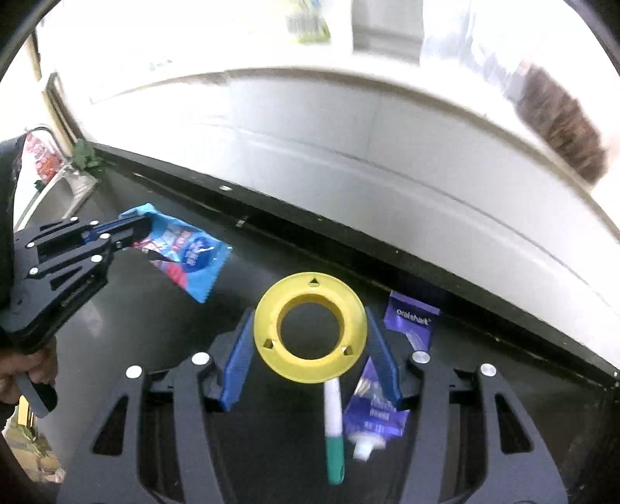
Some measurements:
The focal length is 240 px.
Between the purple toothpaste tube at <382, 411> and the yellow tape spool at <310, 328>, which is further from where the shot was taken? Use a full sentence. Ranking the yellow tape spool at <310, 328> and the purple toothpaste tube at <382, 411> by depth, the farther comes out as the yellow tape spool.
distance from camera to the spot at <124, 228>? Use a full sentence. The camera's distance to the spot at <124, 228> comes out to 14.9 cm.
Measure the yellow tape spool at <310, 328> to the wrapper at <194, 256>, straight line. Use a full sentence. Measured in 3D, the distance from the yellow tape spool at <310, 328> to the wrapper at <194, 256> is 12.4 cm.
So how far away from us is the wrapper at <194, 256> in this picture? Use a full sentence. The range from the camera to the wrapper at <194, 256> is 19.1 cm.
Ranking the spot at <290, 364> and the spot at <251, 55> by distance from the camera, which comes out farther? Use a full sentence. Of the spot at <290, 364> and the spot at <251, 55>, the more distant from the viewpoint is the spot at <251, 55>.
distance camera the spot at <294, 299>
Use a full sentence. Along the camera's viewing axis, the spot at <294, 299> is 11.9 cm out.
